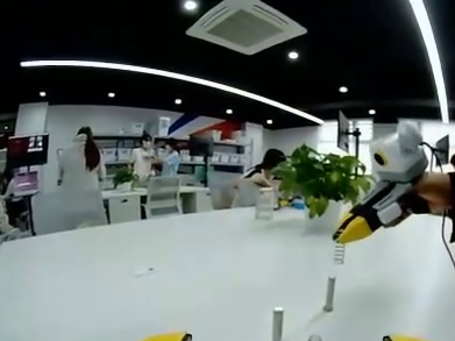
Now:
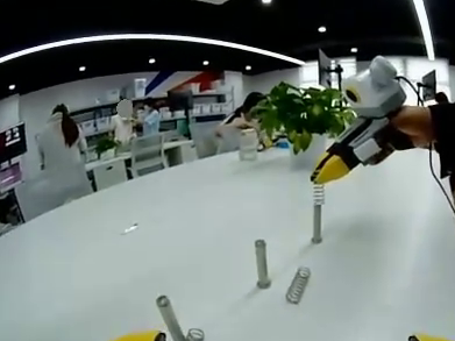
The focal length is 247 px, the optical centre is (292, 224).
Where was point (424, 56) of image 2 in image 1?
[438, 119]
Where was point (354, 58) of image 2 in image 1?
[371, 120]
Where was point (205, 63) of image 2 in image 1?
[228, 112]
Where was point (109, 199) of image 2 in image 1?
[126, 235]
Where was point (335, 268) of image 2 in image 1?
[345, 336]
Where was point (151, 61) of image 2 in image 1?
[178, 101]
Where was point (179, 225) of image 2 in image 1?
[195, 277]
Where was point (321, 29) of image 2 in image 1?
[342, 89]
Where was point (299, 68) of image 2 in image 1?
[318, 126]
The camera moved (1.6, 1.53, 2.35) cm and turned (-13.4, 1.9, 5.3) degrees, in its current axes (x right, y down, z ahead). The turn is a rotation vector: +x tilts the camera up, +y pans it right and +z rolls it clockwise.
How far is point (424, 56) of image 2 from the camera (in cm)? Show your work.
Match in image 1: (438, 119)
Lens distortion: too large to triangulate
Depth by eye ≈ 404.6 cm
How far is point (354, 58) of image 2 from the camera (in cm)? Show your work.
Match in image 1: (371, 120)
Lens distortion: too large to triangulate
Depth by eye ≈ 486.8 cm
